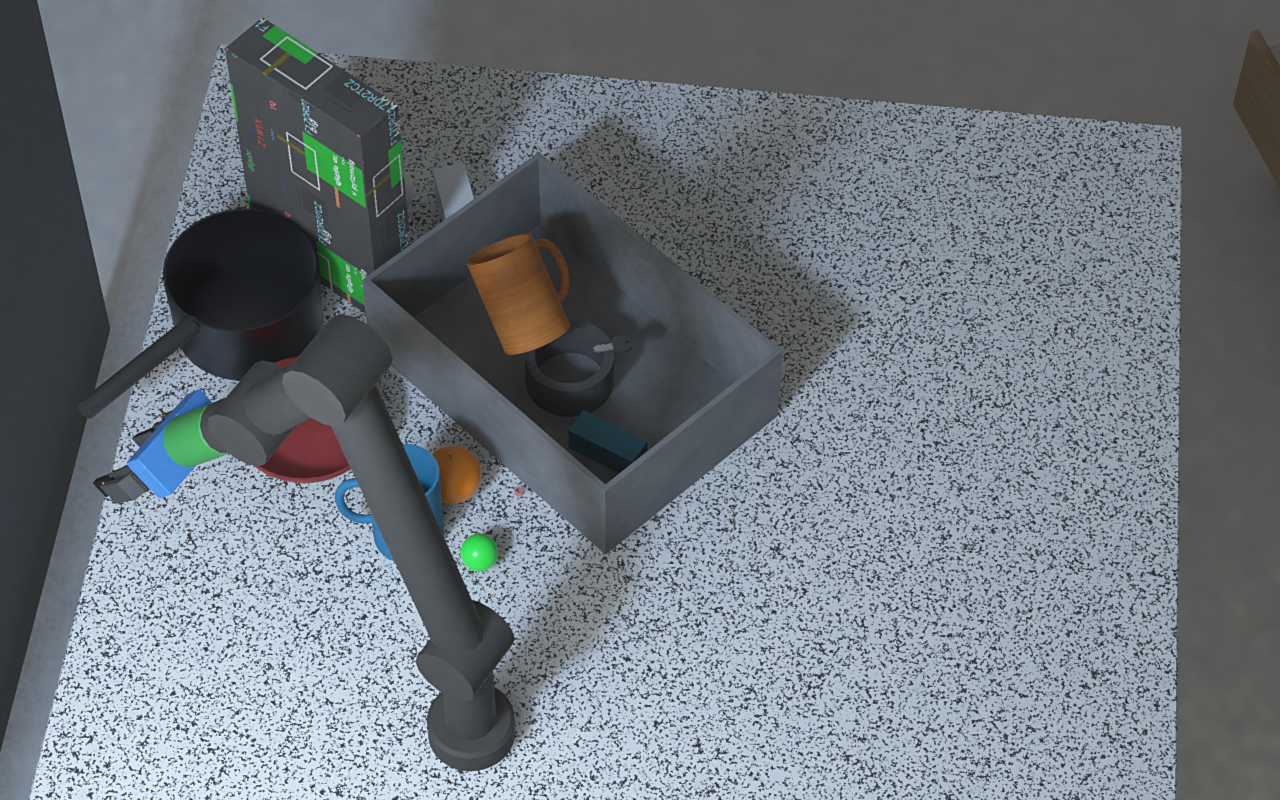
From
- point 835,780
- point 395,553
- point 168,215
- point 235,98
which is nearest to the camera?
point 395,553

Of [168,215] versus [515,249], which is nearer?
[515,249]

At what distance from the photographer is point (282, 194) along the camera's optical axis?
3396 mm

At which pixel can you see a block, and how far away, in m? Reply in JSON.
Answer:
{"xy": [605, 442], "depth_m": 3.311}

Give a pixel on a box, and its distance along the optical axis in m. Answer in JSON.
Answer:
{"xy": [320, 154], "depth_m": 3.272}

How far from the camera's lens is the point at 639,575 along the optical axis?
3257 millimetres

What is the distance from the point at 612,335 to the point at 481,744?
0.551 meters

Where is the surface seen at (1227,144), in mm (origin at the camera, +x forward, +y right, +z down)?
(4410, 838, -364)

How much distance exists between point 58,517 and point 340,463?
2.674ft

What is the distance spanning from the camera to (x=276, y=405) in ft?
9.223

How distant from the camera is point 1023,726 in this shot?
3.154m

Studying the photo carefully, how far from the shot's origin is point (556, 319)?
3.316 metres

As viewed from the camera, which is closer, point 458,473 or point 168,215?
point 458,473

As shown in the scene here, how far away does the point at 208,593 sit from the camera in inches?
127.61

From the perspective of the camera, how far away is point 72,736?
3141 millimetres

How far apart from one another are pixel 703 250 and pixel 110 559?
75.7 cm

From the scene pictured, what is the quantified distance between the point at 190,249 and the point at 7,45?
363 mm

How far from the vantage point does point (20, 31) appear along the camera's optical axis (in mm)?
3616

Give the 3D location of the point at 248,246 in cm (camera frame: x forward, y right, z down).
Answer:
(346.8, -43.9, -17.2)
